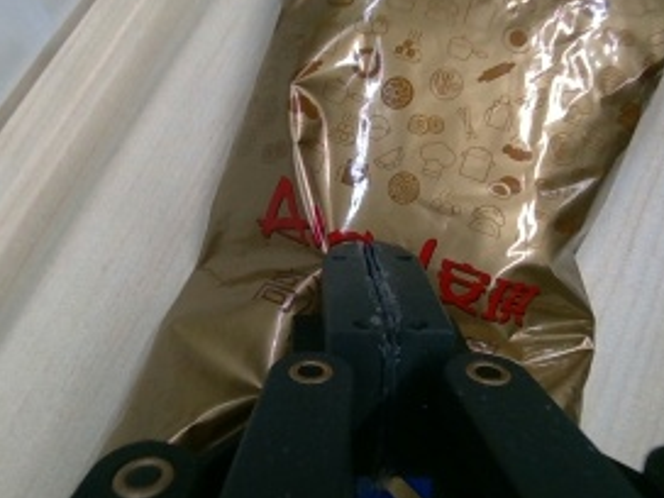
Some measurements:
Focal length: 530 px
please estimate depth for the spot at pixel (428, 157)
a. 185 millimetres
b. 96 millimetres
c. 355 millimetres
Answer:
b. 96 millimetres
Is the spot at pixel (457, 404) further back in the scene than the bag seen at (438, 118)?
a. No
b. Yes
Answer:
a. No
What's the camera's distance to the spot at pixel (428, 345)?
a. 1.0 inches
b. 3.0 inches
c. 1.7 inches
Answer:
b. 3.0 inches
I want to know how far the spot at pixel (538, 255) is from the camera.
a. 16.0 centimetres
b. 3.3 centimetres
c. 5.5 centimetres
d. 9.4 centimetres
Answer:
d. 9.4 centimetres
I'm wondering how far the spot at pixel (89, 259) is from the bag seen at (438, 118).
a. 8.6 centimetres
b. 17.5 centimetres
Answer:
a. 8.6 centimetres
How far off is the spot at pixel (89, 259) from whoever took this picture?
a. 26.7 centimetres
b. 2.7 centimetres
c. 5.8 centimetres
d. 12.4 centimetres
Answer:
d. 12.4 centimetres
